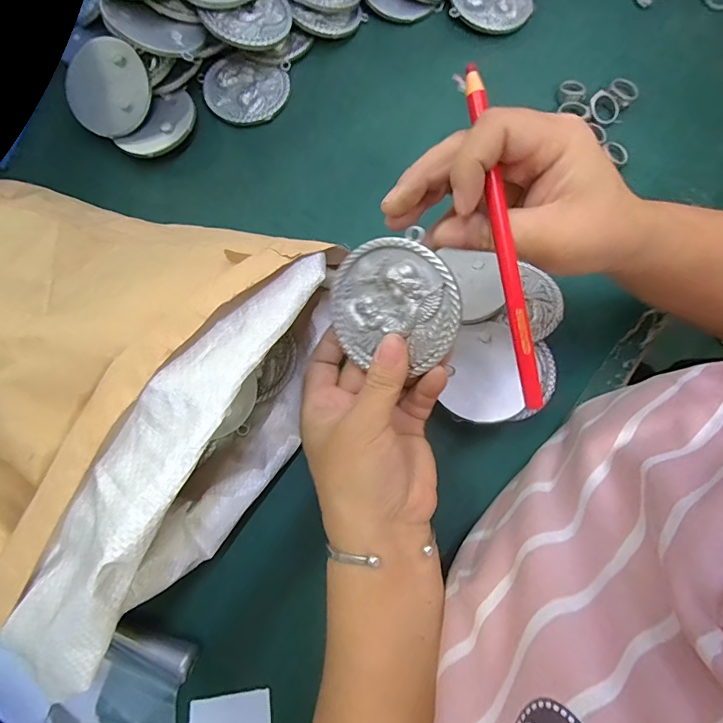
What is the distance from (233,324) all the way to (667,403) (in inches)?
8.84

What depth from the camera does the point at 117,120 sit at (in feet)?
1.181

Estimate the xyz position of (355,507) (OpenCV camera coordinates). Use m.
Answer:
(-0.003, 0.070, 0.209)

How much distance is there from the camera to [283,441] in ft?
0.974

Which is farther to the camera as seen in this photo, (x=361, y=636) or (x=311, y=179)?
(x=311, y=179)

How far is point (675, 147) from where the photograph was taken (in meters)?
0.370

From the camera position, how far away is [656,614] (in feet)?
0.526

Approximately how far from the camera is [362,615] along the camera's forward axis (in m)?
0.210

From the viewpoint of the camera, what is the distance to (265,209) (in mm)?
369

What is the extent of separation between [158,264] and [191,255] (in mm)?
20

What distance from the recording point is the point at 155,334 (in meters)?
0.211

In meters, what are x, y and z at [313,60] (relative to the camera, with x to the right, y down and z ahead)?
(-0.043, -0.274, 0.395)

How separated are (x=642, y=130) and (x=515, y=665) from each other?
415 millimetres

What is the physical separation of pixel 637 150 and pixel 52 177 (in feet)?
1.612

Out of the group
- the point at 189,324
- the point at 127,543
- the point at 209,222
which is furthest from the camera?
the point at 209,222

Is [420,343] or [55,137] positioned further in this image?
[55,137]

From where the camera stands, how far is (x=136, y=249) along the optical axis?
0.966ft

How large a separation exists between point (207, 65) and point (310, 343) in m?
0.275

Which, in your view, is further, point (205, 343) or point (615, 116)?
point (615, 116)

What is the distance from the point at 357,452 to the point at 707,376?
0.179 m

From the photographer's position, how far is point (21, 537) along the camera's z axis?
0.199 metres

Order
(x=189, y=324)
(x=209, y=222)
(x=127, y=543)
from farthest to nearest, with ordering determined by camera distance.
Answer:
(x=209, y=222), (x=189, y=324), (x=127, y=543)

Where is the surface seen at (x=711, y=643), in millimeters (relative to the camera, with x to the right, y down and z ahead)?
(108, 87, 134)
